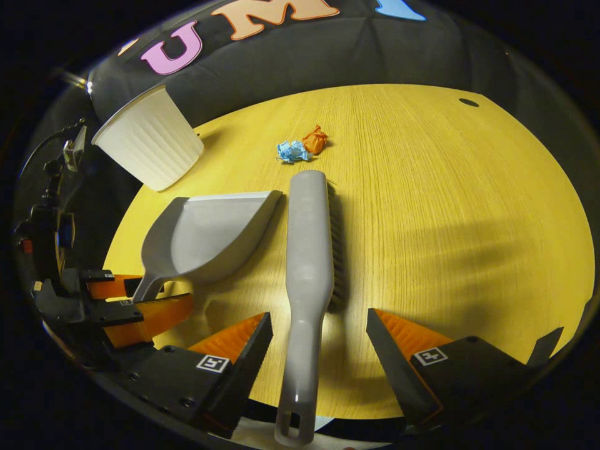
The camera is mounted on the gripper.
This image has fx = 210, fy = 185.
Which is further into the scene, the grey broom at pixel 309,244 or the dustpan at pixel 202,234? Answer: That's the dustpan.
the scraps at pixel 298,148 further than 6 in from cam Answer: Yes.
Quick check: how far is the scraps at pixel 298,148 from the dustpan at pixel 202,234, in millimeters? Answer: It's about 195 mm.
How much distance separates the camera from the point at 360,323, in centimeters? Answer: Close to 14.5 cm.
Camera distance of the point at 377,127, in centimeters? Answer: Around 28.8 cm.
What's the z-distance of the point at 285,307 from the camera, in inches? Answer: Around 6.9 in.
